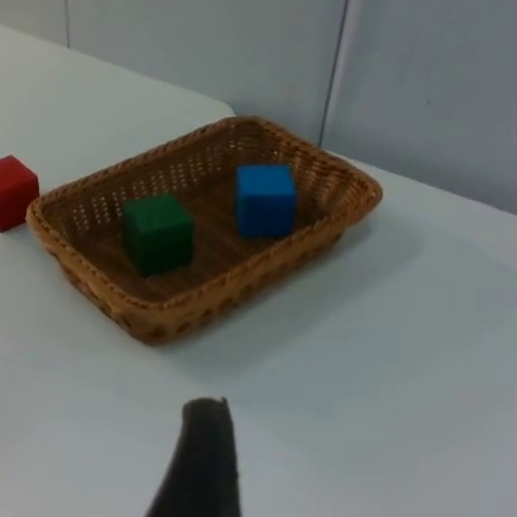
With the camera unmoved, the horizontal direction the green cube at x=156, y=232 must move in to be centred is right.
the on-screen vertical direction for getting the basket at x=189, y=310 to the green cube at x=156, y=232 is up
